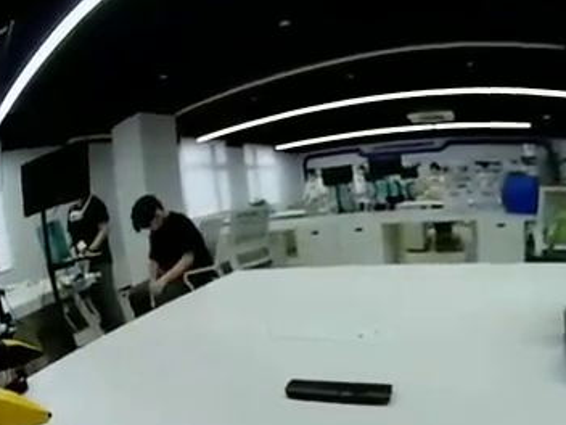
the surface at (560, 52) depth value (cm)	242.7
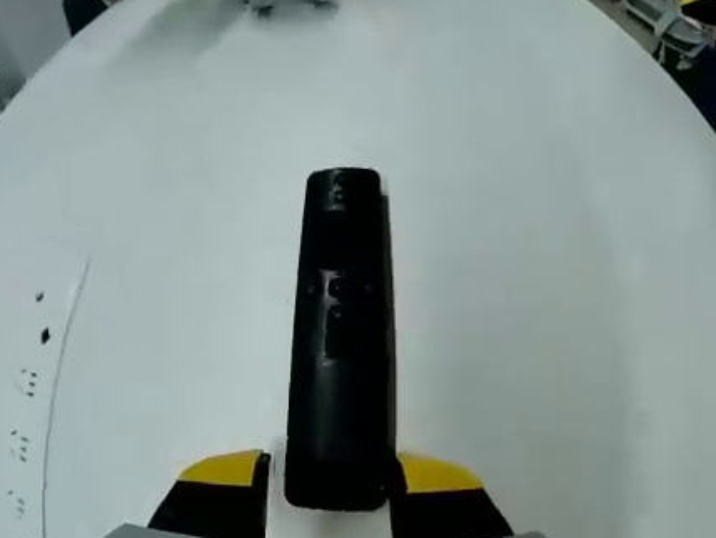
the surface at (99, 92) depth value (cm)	30.0
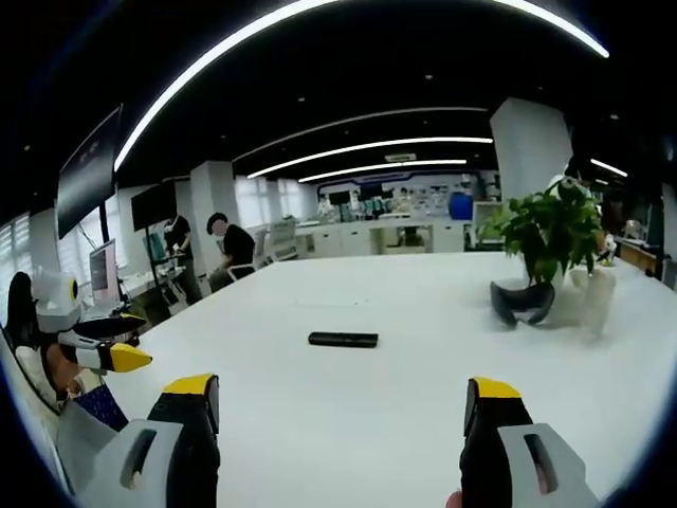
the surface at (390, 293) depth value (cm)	67.6
